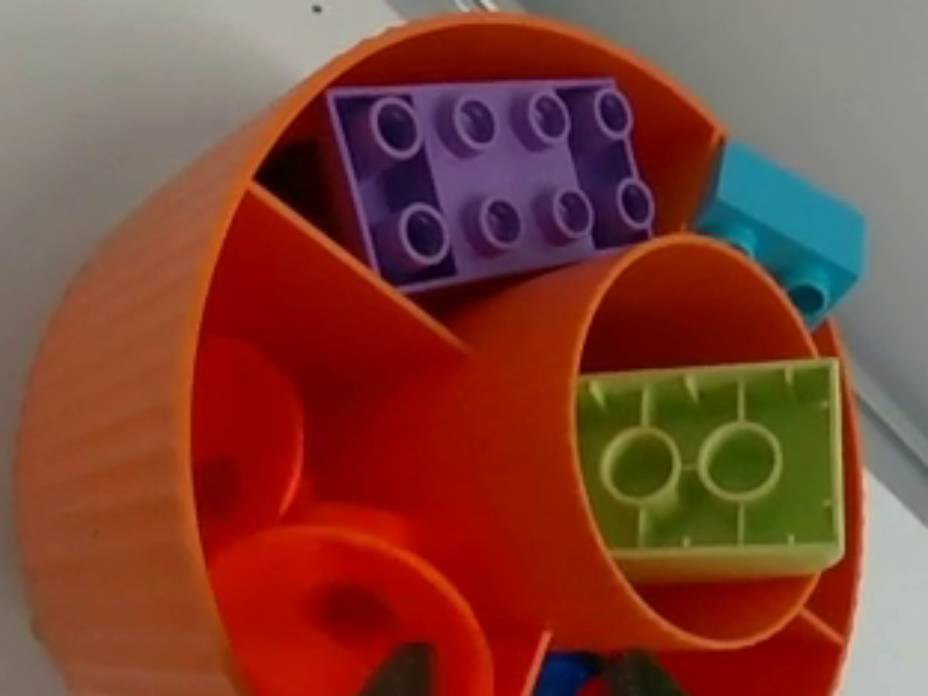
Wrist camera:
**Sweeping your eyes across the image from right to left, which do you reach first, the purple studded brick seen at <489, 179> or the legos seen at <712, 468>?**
the legos

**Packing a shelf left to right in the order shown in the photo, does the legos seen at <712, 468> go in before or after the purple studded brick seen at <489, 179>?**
after

